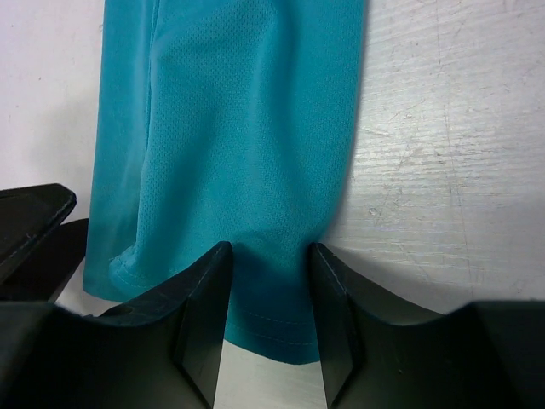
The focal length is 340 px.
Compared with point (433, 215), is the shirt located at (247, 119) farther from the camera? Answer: Yep.
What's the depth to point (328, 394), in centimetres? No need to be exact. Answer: Around 9cm.
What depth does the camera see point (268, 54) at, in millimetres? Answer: Roughly 143mm.
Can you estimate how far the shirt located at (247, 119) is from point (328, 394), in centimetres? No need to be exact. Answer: Roughly 11cm in a straight line.
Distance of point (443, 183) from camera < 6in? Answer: Yep.
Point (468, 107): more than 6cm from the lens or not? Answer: Yep.
